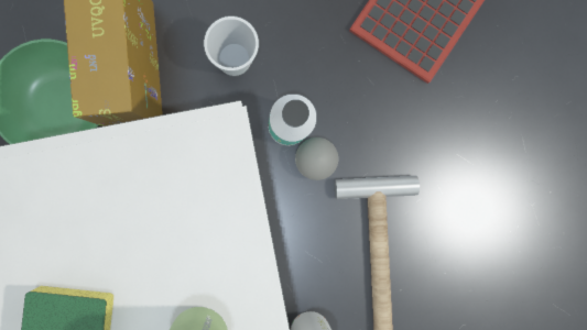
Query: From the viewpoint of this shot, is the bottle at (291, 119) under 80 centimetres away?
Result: Yep
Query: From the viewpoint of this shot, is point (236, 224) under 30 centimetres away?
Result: Nope
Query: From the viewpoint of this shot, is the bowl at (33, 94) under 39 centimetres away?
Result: Nope
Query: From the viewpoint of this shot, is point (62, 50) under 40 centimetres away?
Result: Nope
